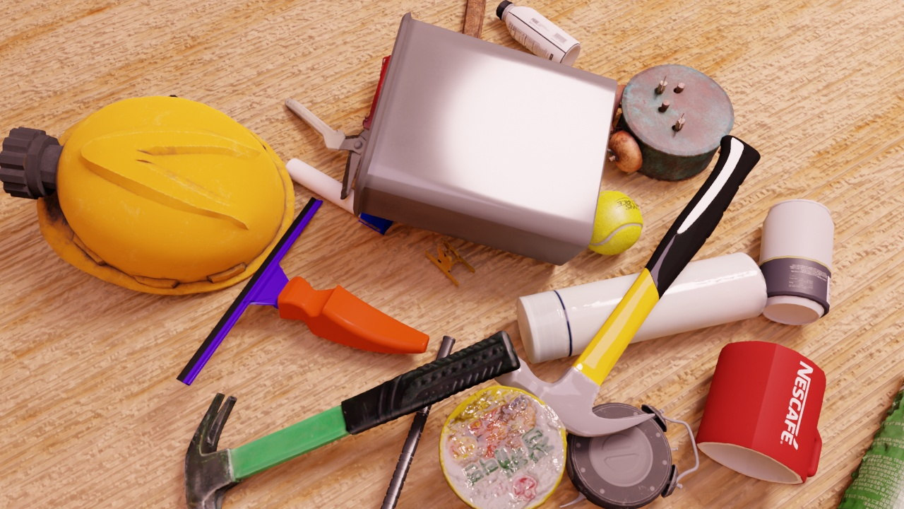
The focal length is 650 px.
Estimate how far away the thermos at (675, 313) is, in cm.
62.6
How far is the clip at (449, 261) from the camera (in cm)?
66.6
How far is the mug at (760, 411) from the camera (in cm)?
57.7
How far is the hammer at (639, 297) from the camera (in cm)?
58.5
